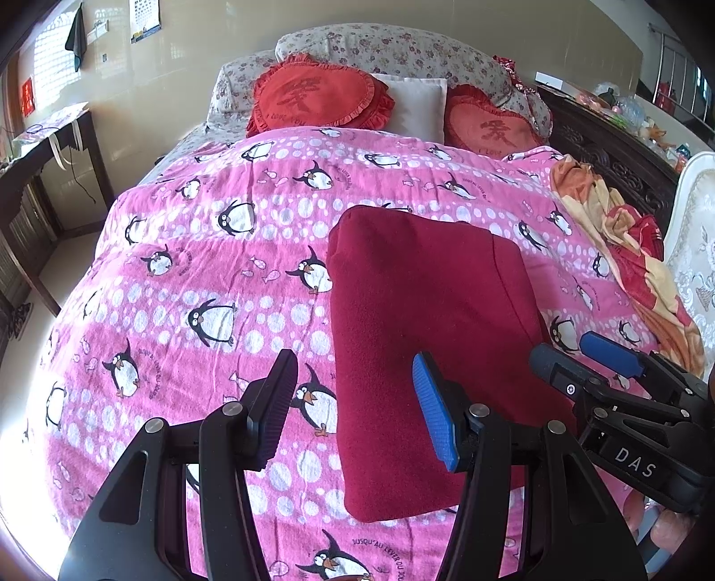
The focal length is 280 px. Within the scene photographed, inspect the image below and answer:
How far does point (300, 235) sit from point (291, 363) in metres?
0.22

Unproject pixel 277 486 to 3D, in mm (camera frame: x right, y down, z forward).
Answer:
(-57, 143, 161)

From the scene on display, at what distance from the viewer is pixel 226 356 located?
225mm

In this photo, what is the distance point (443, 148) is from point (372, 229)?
314mm

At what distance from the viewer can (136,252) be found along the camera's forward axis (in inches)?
10.71

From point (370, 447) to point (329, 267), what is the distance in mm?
144

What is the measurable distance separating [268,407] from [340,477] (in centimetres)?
13.6

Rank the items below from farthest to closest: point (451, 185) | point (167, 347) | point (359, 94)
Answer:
point (359, 94)
point (451, 185)
point (167, 347)

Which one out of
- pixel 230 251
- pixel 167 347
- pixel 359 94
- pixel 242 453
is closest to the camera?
pixel 242 453

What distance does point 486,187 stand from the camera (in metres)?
0.34

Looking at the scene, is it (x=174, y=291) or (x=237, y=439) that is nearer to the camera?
(x=237, y=439)

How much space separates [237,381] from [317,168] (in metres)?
0.28

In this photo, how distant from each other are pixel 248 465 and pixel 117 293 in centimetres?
29.5

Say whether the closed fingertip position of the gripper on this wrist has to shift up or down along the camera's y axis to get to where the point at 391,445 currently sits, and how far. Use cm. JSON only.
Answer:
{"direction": "down", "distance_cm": 5.1}

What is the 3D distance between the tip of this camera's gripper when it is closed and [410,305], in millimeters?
80

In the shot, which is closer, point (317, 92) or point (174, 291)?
point (174, 291)

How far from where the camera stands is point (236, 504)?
42mm

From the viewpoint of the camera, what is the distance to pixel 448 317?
0.19 metres

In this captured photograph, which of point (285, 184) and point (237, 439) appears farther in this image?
point (285, 184)

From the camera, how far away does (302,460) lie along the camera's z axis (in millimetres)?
176

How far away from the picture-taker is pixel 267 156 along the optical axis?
35.2cm

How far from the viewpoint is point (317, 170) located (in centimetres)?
33.9

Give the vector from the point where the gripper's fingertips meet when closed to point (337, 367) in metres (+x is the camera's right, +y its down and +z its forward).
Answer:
(-0.011, 0.013, 0.043)

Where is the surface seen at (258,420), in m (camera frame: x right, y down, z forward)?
(-0.028, 0.038, 0.073)

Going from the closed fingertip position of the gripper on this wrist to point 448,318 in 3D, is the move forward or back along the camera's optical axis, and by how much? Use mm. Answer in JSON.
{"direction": "forward", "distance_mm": 61}

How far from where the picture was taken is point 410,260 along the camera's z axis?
228 mm

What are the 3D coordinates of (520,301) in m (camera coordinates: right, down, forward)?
(0.133, 0.008, 0.192)
